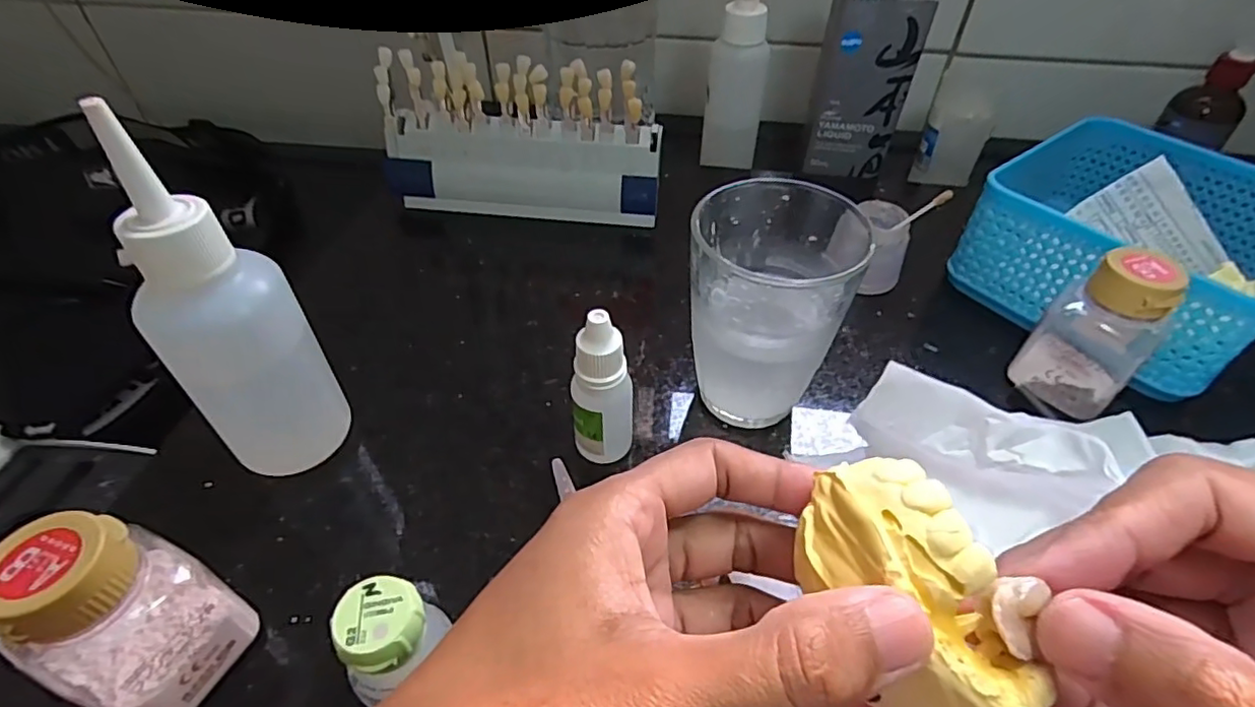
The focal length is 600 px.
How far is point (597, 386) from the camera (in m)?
0.230
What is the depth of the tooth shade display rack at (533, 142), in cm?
37.4
